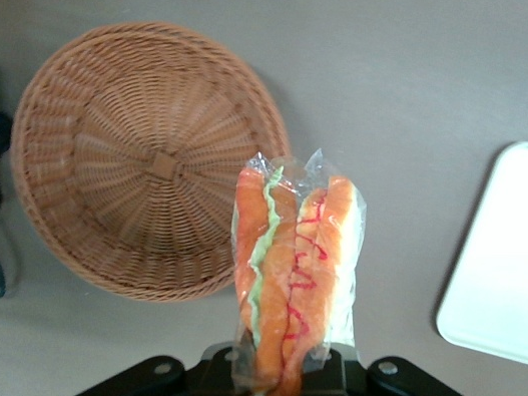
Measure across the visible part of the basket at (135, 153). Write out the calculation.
Actual size ≈ 28.8 cm
Edges: (85, 279), (197, 34)
Apparent size = √((197 − 85)² + (279 − 34)²) = 269 px
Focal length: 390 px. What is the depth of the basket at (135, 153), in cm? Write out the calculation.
Depth = focal length × actual size / apparent size = 390 × 28.8 / 269 = 41.8 cm
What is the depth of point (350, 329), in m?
0.128
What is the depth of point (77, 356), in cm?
50.6
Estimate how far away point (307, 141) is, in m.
0.454
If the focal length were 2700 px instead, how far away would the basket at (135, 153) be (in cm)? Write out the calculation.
Depth = focal length × actual size / apparent size = 2700 × 28.8 / 269 = 289.1 cm
